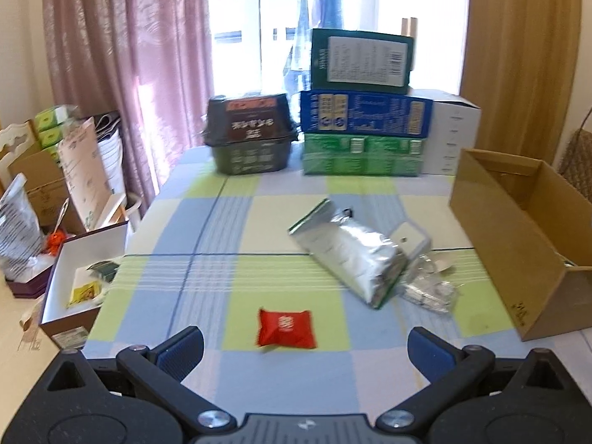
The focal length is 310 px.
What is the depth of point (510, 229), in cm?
36.0
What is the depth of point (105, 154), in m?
1.173
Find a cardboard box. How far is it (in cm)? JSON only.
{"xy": [523, 219], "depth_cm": 32.7}
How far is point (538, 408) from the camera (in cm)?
5.2
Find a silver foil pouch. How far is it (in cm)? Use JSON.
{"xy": [362, 257], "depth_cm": 39.1}
